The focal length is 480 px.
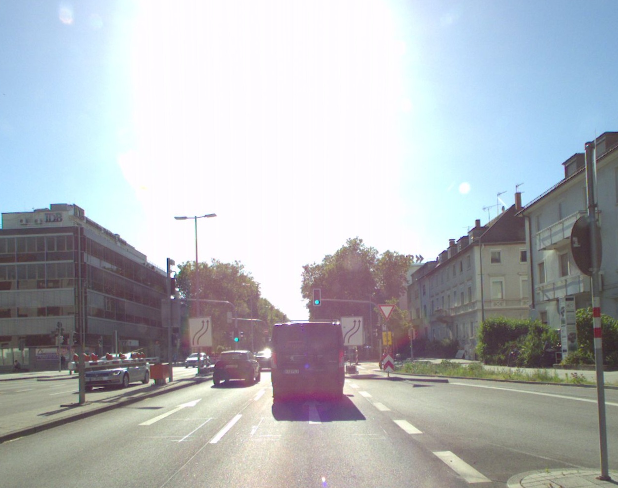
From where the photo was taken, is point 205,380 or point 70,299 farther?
point 70,299

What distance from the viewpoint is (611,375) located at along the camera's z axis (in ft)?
52.6

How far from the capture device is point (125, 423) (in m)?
9.44

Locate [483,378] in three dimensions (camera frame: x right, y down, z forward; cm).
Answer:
(685, 522, 1821)

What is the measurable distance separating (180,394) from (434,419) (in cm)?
933

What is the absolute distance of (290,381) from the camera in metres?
12.2

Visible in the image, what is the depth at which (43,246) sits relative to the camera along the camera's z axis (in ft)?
187

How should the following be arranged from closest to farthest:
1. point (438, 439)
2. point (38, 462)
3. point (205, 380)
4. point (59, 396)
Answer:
point (38, 462), point (438, 439), point (59, 396), point (205, 380)

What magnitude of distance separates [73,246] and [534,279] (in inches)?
1953

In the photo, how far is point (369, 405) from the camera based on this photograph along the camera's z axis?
11.4 metres

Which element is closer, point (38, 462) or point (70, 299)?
point (38, 462)

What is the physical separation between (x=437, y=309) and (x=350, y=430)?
51708 millimetres

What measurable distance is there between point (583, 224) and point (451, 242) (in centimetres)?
7251

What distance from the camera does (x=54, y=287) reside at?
184ft

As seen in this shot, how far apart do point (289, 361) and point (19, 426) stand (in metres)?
6.36

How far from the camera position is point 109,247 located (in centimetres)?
6500

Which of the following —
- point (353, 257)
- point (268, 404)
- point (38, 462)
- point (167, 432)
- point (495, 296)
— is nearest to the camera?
point (38, 462)

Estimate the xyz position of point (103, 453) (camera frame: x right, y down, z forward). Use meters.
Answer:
(-3.08, 3.05, 6.60)

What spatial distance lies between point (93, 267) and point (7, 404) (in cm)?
4823

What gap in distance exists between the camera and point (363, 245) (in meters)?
81.0

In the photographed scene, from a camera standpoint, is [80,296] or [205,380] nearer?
[205,380]

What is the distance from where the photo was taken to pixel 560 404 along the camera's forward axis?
398 inches

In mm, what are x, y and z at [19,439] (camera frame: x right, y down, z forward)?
(-4985, 3285, 7634)
